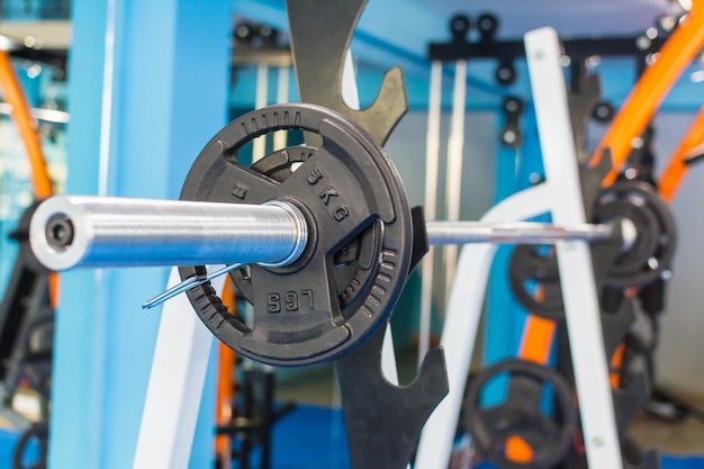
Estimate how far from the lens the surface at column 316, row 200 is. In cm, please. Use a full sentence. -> The surface at column 316, row 200 lies at roughly 194.1 centimetres from the camera.
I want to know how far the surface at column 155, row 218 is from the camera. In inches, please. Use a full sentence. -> The surface at column 155, row 218 appears at a camera distance of 65.1 inches.
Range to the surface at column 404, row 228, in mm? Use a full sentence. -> Relative to the camera, the surface at column 404, row 228 sits at a depth of 1930 millimetres.
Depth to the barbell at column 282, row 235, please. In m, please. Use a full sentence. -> Seen from the camera, the barbell at column 282, row 235 lies at a depth of 1.871 metres.
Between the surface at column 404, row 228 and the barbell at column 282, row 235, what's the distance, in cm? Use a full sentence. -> As the crow flies, the surface at column 404, row 228 to the barbell at column 282, row 235 is 17.6 centimetres.
